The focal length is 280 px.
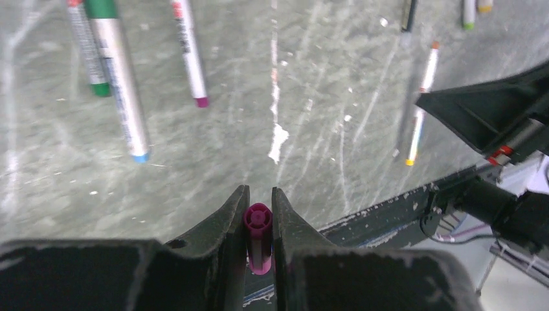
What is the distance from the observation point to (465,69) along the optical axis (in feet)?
1.150

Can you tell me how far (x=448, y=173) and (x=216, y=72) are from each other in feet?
1.334

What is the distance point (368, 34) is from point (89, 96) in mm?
234

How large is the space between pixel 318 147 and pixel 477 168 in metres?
0.367

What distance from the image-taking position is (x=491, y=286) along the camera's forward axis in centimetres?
73.4

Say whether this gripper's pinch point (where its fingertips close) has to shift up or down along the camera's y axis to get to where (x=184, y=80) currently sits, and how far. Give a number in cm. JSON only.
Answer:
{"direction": "up", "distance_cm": 7.2}

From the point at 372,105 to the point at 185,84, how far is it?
0.642 ft

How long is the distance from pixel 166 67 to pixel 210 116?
0.048 m

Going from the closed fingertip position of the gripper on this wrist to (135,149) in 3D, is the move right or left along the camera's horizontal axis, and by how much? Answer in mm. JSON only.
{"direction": "left", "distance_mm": 89}

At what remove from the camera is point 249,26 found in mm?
205

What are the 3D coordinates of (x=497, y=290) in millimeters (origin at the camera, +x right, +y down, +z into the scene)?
(585, 348, 724)

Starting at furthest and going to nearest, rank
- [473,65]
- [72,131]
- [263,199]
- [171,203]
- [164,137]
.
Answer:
[473,65]
[171,203]
[164,137]
[72,131]
[263,199]

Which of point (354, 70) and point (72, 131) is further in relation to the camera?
point (354, 70)

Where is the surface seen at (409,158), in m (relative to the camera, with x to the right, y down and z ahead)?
(0.175, 0.001, 0.360)

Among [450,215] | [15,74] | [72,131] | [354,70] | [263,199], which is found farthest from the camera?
[450,215]

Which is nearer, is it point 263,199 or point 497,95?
point 263,199

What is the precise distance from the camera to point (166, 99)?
0.198 meters

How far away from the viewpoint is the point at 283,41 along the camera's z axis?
0.222 meters

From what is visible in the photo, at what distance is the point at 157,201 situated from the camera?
22.7 centimetres

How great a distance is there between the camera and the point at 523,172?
59.1 centimetres

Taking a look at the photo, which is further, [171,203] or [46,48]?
[171,203]

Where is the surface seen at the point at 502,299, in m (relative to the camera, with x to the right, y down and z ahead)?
(0.590, 0.367, 0.713)

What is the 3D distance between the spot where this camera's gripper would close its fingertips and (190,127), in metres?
0.096

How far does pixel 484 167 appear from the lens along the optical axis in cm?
48.8

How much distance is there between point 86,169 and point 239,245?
0.560 ft

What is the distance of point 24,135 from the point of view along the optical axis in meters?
0.168

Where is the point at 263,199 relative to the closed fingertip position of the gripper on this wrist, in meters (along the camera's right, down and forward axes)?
(0.002, 0.000, -0.032)
